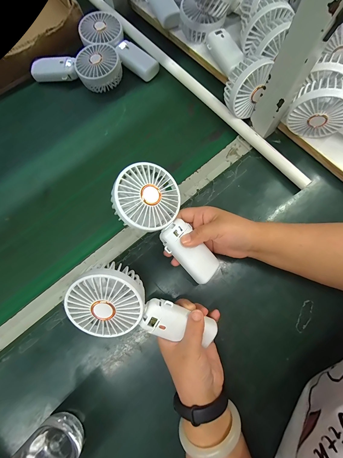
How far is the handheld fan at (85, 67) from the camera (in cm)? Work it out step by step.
Opposite edges: (34, 79), (119, 56)
Real size ≈ 18.1 cm
Apparent size = √((119 - 34)² + (79 - 56)²) = 88 px
Focal length ≈ 220 px
Depth = focal length × real size / apparent size = 220 × 18.1 / 88 = 45.3 cm
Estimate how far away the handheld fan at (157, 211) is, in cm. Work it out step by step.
Opposite edges: (114, 181), (219, 266)
Real size ≈ 18.9 cm
Apparent size = √((219 - 114)² + (266 - 181)²) = 135 px
Depth = focal length × real size / apparent size = 220 × 18.9 / 135 = 30.8 cm
